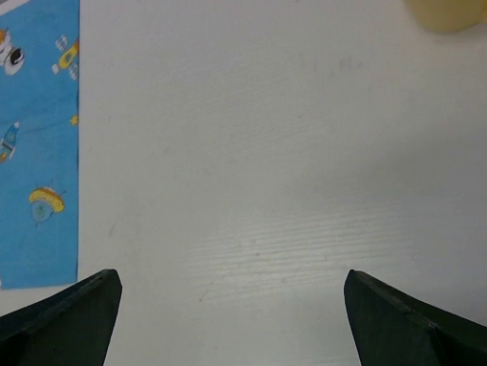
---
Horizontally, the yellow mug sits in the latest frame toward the right.
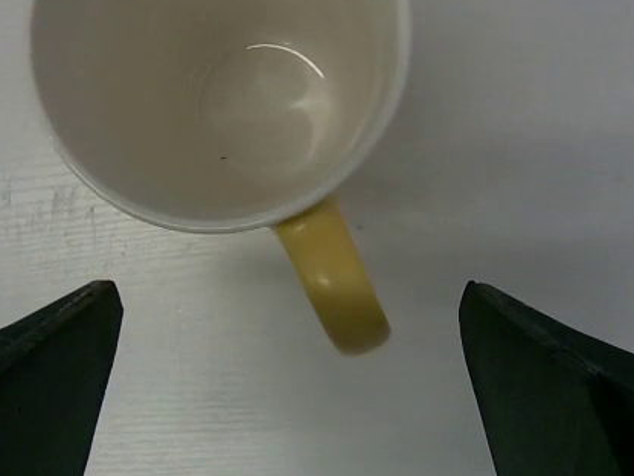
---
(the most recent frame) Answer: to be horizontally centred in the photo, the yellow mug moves right.
